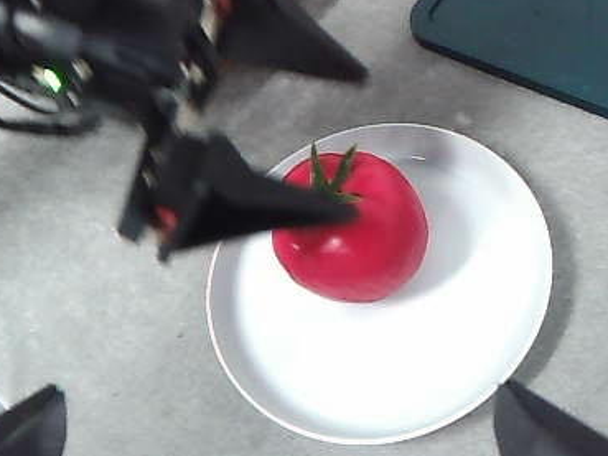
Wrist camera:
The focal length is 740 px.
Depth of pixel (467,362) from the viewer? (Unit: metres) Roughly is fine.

0.37 meters

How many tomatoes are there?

Just one.

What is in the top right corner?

It is a dark, flat board or tray with a rounded corner.

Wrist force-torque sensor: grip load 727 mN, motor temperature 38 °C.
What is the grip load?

The grip load is 727 mN.

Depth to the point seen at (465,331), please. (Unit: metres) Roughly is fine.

0.38 meters

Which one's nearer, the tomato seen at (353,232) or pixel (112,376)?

the tomato seen at (353,232)

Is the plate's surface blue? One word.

White.

